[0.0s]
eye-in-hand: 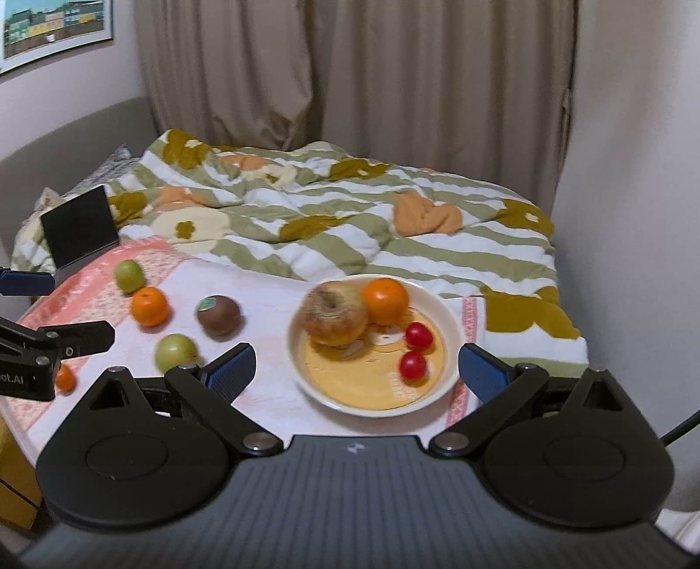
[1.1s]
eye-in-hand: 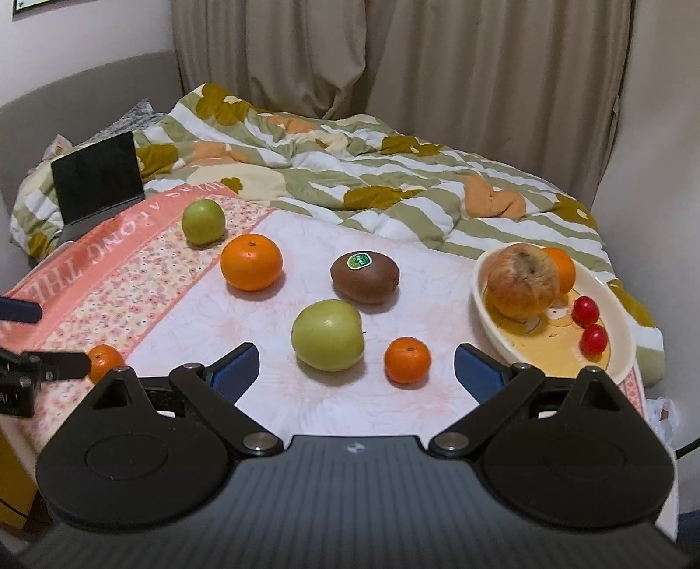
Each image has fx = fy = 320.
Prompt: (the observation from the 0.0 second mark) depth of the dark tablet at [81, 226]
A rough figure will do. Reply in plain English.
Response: The camera is 82 cm from the dark tablet at [81, 226].

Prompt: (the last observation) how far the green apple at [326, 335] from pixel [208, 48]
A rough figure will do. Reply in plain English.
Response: Around 173 cm, point to point.

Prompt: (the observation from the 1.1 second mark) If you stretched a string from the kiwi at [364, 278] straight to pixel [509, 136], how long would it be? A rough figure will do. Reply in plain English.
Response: roughly 131 cm

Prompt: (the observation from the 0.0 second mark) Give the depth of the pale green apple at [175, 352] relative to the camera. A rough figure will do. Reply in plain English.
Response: Close to 30 cm.

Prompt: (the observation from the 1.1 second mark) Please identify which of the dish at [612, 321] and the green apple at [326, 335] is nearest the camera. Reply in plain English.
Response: It's the green apple.

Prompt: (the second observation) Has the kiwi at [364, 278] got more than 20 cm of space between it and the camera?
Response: Yes

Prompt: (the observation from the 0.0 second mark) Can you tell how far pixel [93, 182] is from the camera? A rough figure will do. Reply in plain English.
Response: Pixel [93, 182] sits about 109 cm away.

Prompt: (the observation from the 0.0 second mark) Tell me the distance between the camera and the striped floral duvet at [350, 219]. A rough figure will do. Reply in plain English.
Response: About 88 cm.

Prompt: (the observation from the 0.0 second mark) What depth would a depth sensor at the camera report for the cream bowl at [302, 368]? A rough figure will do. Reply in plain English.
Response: 33 cm or so.

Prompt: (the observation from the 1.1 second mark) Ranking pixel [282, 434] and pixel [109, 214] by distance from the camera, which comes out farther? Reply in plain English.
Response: Pixel [109, 214] is further away.

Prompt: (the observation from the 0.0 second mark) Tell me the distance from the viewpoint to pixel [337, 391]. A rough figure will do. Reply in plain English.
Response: Pixel [337, 391] sits about 32 cm away.

